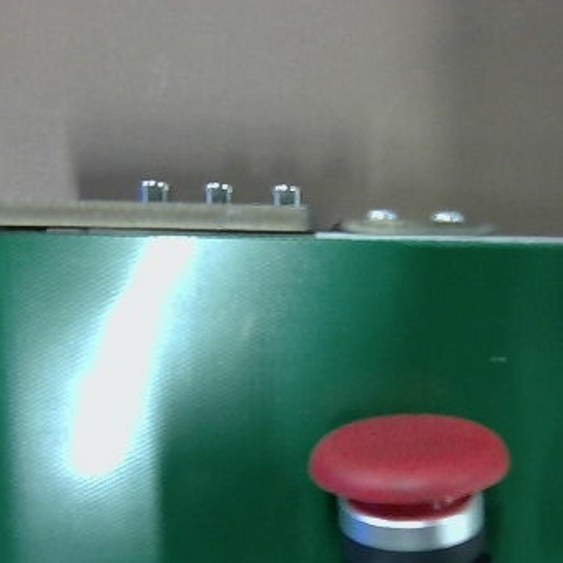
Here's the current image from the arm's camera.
<question>how long is the red-capped button</question>
<answer>0.043 metres</answer>
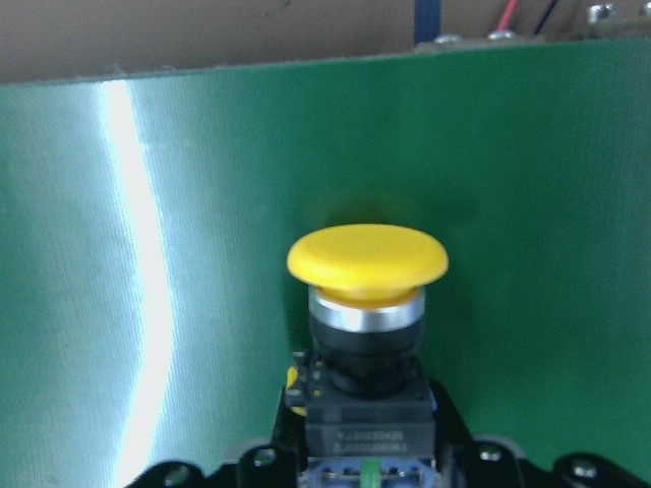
<question>how long is the yellow-capped button located at 364,263</question>
<answer>0.041 metres</answer>
